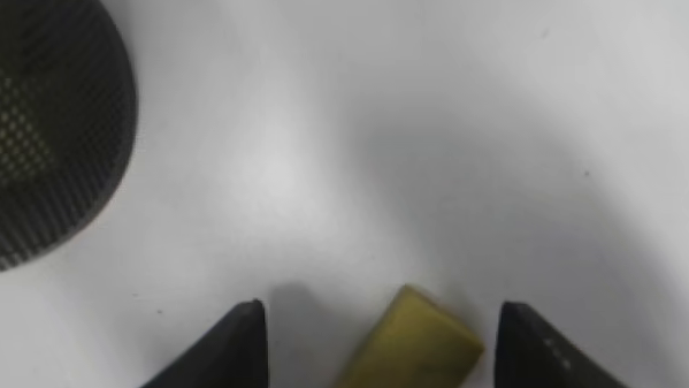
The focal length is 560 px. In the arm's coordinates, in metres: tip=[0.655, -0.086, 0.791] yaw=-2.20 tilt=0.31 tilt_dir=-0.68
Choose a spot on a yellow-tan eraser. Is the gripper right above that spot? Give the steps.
Yellow-tan eraser: pixel (405, 373)
Going straight down, the gripper lands at: (379, 341)
Offset right in the picture ~ 0.006 m
Offset up in the picture ~ -0.008 m
Picture right, in the arm's axes = (cos(yaw), sin(yaw)) = (cos(-2.20), sin(-2.20)) = (-0.589, -0.808)
Picture up, in the arm's axes = (-sin(yaw), cos(yaw)) = (0.808, -0.589)
Move = offset right * picture right + offset up * picture up = 0.006 * (-0.589, -0.808) + (-0.008) * (0.808, -0.589) = (-0.010, 0.000) m
Goal = tip + move = (0.655, -0.086) + (-0.010, 0.000) = (0.645, -0.086) m
Distance to move = sqrt((-0.010)**2 + 0.000**2) = 0.010 m
Lined up (within 0.02 m)? 0.010 < 0.02, so yes
